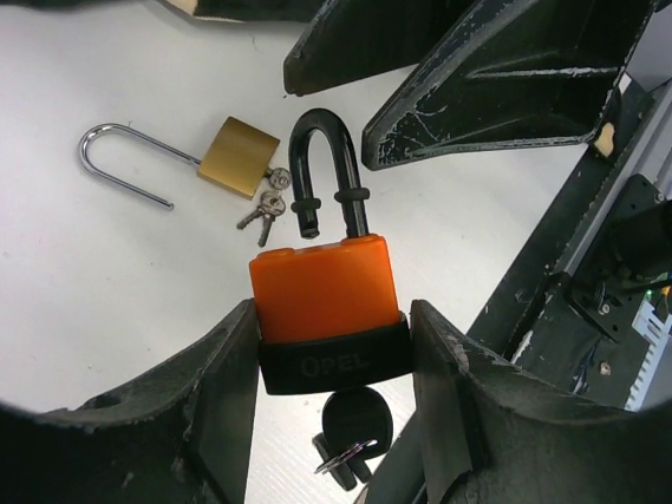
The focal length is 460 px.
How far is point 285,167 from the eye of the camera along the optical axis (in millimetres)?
378

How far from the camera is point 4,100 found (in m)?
0.323

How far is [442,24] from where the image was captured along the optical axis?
7.08 inches

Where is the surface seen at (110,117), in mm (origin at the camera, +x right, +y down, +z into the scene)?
(-168, -101, 344)

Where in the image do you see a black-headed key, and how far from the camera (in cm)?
[358,418], 13.8 cm

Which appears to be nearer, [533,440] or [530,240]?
[533,440]

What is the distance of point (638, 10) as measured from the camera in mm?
124

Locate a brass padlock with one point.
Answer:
(240, 156)

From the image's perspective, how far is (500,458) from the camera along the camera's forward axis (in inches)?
2.37

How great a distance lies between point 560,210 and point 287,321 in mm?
416

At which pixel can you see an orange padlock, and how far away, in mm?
[325, 283], 132 mm

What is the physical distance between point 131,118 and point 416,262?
251mm

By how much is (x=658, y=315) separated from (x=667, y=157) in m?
0.212

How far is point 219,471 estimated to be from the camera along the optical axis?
0.087 m

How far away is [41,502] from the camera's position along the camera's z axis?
0.140 ft

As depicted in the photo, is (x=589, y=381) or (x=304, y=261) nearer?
(x=304, y=261)

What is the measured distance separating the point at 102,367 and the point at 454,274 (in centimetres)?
27.7

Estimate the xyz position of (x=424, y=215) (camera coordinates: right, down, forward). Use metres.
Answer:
(0.078, -0.032, 0.406)

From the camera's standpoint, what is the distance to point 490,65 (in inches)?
5.11

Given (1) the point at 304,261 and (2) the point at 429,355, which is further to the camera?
(1) the point at 304,261
